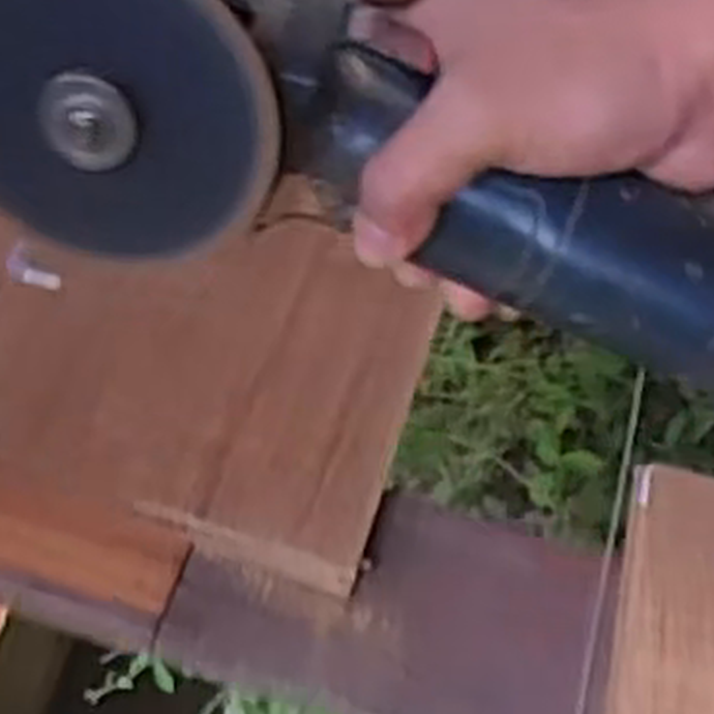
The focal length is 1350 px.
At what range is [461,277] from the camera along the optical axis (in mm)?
421

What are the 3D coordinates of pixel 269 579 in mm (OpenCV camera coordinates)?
(-32, 81, 488)

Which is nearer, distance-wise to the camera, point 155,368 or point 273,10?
point 273,10

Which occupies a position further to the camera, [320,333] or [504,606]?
[320,333]

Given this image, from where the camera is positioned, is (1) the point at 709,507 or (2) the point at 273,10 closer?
(2) the point at 273,10

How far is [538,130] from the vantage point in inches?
14.74

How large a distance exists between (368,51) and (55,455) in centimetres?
19.9

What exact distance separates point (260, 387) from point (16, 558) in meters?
0.12

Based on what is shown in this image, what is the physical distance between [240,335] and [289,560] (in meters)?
0.10

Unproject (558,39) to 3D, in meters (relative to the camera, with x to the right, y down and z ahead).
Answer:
(0.054, -0.085, 0.375)

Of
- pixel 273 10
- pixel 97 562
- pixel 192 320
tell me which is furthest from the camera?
pixel 192 320

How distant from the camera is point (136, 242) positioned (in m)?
0.40

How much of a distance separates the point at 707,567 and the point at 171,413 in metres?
0.21

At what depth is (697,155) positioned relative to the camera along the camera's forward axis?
0.40 m

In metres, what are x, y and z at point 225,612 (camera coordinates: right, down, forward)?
(-0.047, 0.091, 0.480)

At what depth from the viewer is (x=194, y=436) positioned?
0.51 metres

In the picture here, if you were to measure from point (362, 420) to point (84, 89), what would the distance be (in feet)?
0.64

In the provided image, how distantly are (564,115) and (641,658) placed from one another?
20.2cm

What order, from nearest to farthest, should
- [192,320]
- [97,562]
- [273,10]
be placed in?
[273,10] → [97,562] → [192,320]

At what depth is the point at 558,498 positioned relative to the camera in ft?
5.44

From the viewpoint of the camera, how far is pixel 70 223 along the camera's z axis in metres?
0.40

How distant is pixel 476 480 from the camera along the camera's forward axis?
1889 mm

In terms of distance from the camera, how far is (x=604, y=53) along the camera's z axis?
1.211 feet
